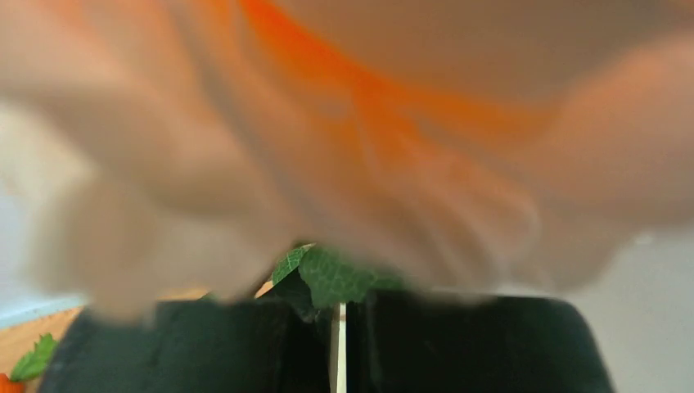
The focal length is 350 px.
Operator: What's the distance to the spot at pixel (28, 331) from the camera position (centimeters)?
Robot: 49.9 cm.
Operator: Looking at this photo, what's the depth of the spot at pixel (222, 348) (centimeters)?
Robot: 3.2 cm.
Operator: Please tell me the depth of the spot at pixel (17, 299) as seen from the camera. Use centimeters.
Robot: 51.7 cm.
Operator: What depth would a depth sensor at the camera report for the spot at pixel (27, 298) (centimeters)?
Robot: 52.1 cm.
Operator: Estimate, in the real 3D scene, the distance from the spot at pixel (539, 324) to the spot at pixel (39, 322). Use centimeters.
Robot: 69.0 cm.
Operator: how far away is the spot at pixel (39, 322) from the camera in this shot
Use centimeters.
Robot: 51.1 cm.
Operator: Does the spot at pixel (539, 324) lie beyond 8 cm of the camera? (yes/no)
Robot: No.
Operator: What is the depth value of the spot at pixel (17, 332) (centimeters)?
Robot: 49.8 cm.
